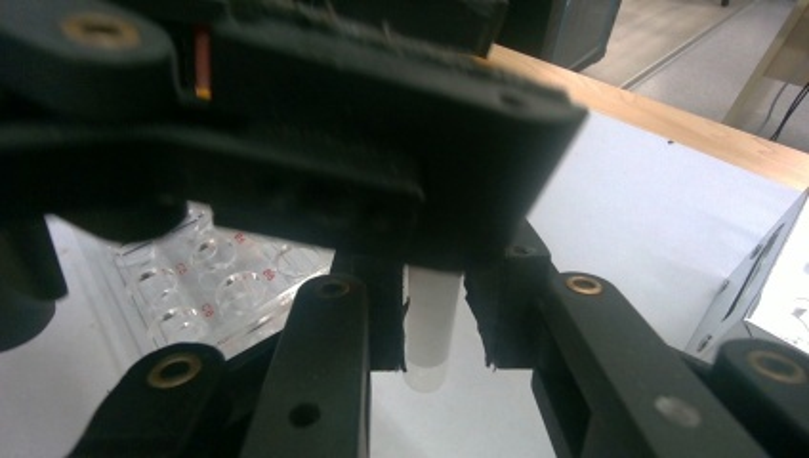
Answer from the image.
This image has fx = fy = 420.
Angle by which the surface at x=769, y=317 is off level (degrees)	3
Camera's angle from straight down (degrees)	44
